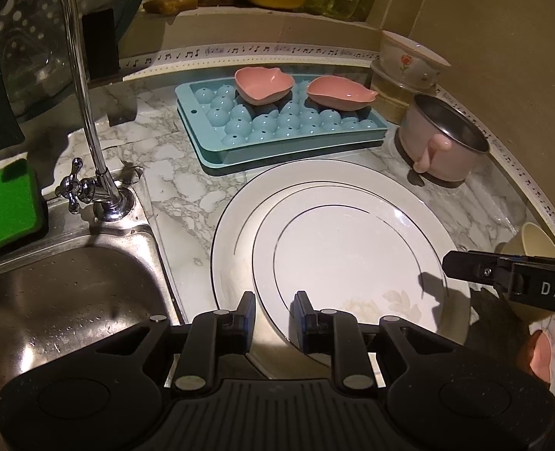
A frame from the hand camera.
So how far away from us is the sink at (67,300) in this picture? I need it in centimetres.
25.9
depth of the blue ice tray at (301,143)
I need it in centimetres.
27.9
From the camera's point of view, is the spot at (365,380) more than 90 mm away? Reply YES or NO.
NO
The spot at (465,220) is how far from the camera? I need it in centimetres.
30.2
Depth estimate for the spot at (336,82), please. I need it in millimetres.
333
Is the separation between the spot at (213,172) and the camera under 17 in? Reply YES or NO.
YES
